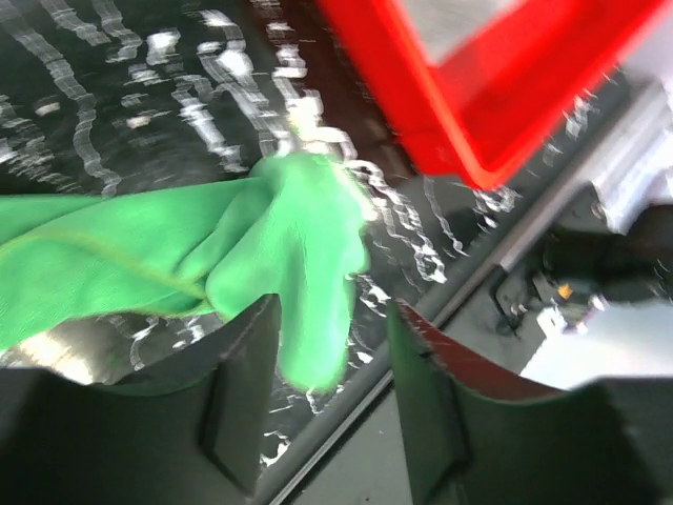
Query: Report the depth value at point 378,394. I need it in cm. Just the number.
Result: 37
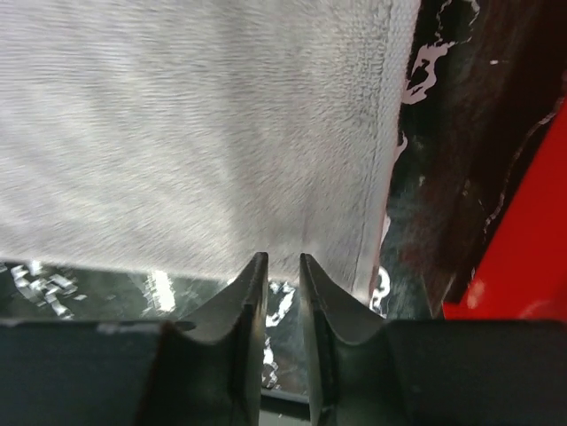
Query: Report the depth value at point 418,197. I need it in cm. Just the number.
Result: 15
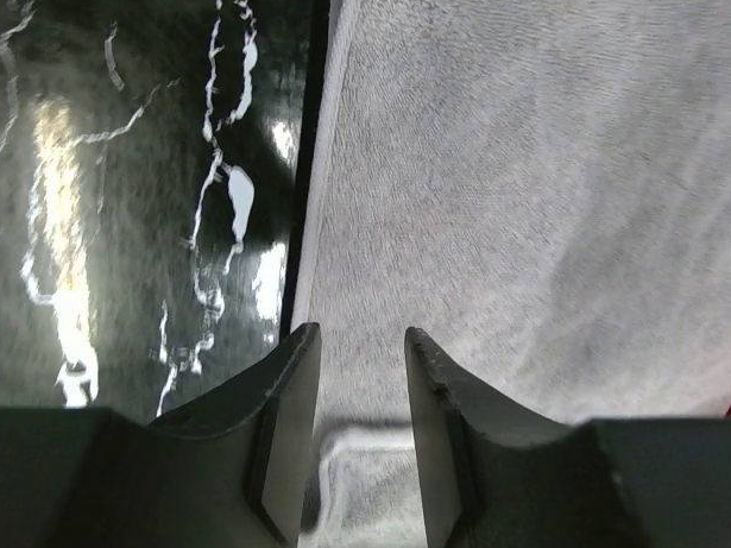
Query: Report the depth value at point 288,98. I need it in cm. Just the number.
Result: 16
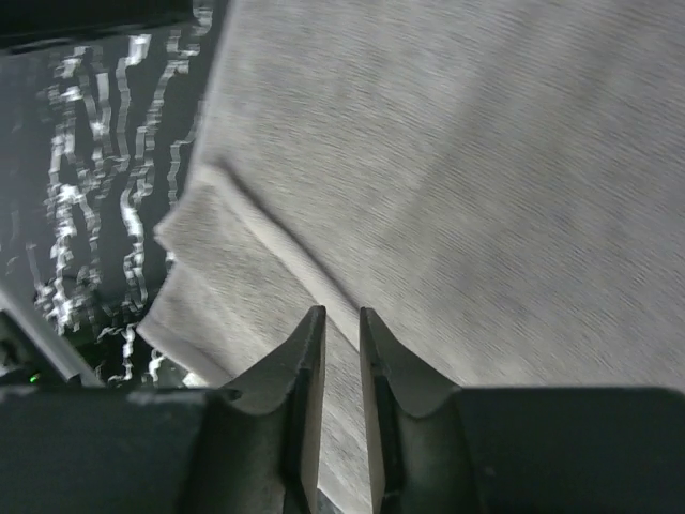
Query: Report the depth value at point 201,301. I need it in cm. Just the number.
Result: 28
